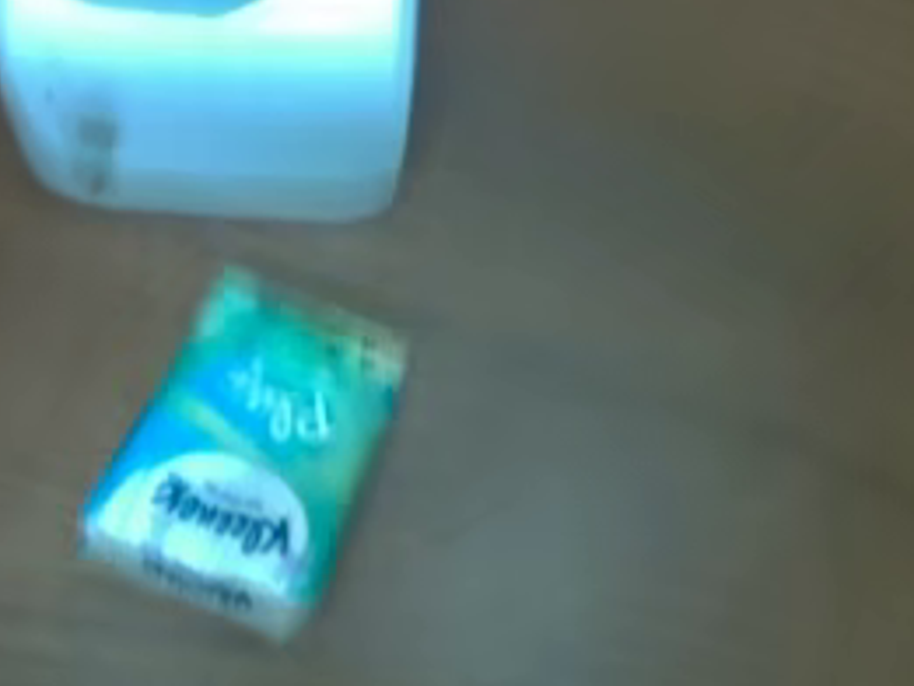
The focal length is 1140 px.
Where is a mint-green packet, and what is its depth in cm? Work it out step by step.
Location: (222, 498)
Edges: (185, 594), (312, 302)
Apparent size = sqrt((312 - 185)^2 + (594 - 302)^2) = 318 px
True size ≈ 8.2 cm
Depth = focal length * true size / apparent size = 1140 * 8.2 / 318 = 29.4 cm
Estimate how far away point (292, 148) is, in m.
0.27
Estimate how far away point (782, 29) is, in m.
0.33
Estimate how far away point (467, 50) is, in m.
0.31
